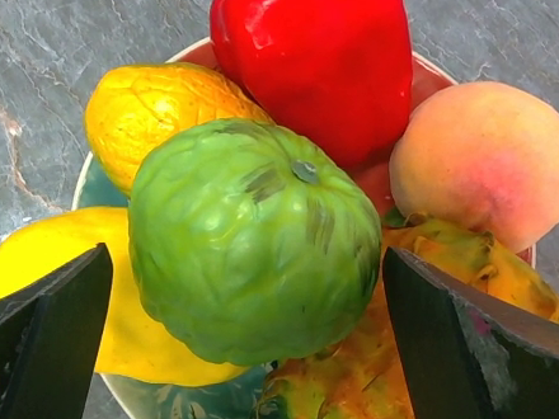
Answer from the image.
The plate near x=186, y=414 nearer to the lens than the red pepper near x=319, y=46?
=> No
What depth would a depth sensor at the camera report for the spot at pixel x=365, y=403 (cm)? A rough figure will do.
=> 15
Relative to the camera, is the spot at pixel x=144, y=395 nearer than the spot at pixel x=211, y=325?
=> No
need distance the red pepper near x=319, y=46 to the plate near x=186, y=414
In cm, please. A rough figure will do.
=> 16
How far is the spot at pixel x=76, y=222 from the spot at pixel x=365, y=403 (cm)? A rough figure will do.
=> 12
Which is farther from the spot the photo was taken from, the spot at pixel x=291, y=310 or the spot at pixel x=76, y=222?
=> spot at pixel x=76, y=222
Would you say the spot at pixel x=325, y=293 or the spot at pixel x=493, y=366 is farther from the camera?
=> spot at pixel x=325, y=293
